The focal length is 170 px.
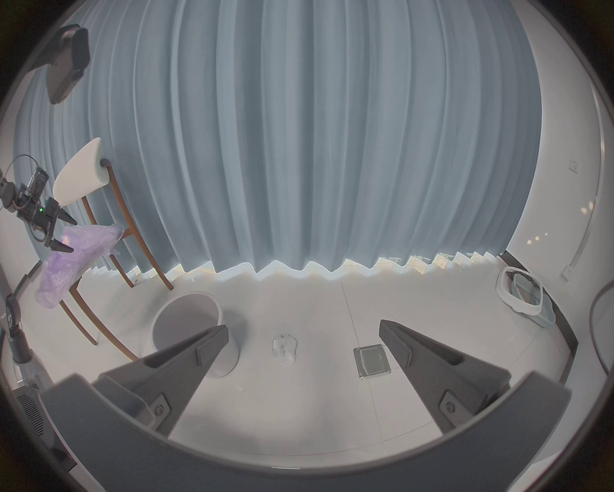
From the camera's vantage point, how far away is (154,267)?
64.9 cm

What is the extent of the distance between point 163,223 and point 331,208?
0.782m

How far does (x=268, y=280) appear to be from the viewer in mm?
838

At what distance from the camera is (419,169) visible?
0.581m

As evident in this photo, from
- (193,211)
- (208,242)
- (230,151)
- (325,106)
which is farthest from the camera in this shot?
(208,242)

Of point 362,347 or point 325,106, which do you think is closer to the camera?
point 325,106

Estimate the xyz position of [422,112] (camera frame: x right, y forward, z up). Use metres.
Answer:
(0.447, 0.444, 0.513)

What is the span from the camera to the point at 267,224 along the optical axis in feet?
2.528

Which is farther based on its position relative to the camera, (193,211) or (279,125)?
(193,211)

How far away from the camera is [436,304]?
67.4 centimetres

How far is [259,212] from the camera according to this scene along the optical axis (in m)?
0.703

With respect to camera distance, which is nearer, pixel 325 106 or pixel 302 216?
pixel 325 106

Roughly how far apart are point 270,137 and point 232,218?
403 millimetres

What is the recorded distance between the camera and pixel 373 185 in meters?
0.651

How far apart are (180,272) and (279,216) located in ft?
2.343

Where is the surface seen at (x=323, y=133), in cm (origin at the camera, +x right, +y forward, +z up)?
(6.2, 54.2, 41.9)

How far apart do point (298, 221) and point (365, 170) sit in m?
0.348

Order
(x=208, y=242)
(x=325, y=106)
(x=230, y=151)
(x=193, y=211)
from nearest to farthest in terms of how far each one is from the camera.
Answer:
(x=325, y=106)
(x=230, y=151)
(x=193, y=211)
(x=208, y=242)

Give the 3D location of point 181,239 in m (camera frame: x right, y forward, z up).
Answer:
(-0.641, 0.725, 0.036)

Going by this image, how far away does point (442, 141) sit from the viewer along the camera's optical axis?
0.487 meters

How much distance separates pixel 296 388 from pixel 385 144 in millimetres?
921

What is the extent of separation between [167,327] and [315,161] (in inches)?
30.81

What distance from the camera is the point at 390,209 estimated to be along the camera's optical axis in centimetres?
68.9
